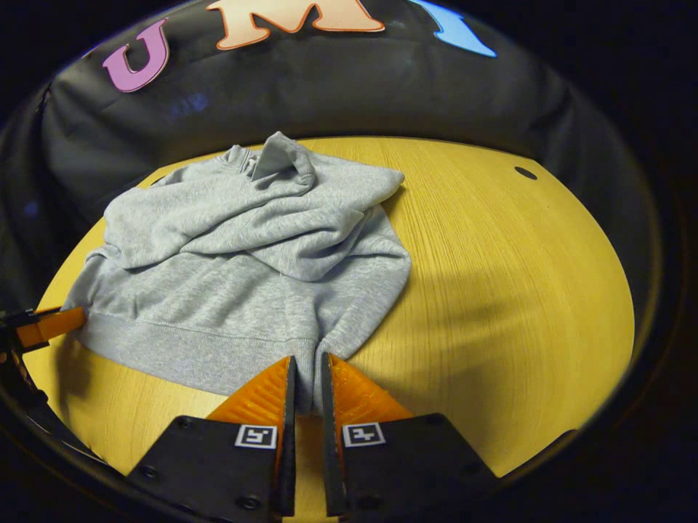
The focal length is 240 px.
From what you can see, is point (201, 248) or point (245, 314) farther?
point (201, 248)

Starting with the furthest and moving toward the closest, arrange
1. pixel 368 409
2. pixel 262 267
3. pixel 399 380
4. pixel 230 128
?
pixel 230 128 → pixel 262 267 → pixel 399 380 → pixel 368 409

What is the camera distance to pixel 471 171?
356 millimetres

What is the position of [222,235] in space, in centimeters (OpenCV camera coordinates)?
(-11.6, -2.8, 19.4)

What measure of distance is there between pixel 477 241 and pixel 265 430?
0.837 feet

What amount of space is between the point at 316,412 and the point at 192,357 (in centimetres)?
10.4

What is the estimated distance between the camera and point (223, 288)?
17.3 cm

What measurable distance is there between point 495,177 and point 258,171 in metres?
0.40

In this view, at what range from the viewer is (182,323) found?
0.15m

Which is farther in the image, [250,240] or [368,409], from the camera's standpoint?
[250,240]

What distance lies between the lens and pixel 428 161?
380mm

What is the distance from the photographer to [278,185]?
214 mm

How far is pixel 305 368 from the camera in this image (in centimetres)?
12.9

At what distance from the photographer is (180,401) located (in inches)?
4.37

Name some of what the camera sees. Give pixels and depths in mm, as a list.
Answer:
- table (497,290): 182 mm

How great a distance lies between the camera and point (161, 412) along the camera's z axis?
0.10m

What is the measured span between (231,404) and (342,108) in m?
0.60

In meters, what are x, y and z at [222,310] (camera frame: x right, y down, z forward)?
(-0.098, 0.044, 0.161)
